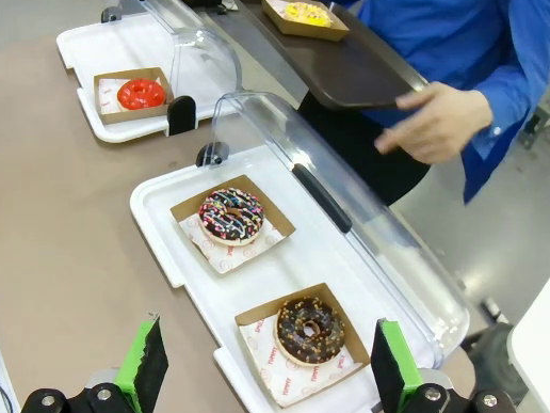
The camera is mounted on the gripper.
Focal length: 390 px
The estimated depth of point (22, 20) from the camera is 229.5cm.
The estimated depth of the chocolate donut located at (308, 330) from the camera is 48.4cm.
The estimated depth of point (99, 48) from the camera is 80.9cm.
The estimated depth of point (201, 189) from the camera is 59.9cm.
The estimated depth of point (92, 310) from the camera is 45.5cm.
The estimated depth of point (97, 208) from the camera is 55.2cm.
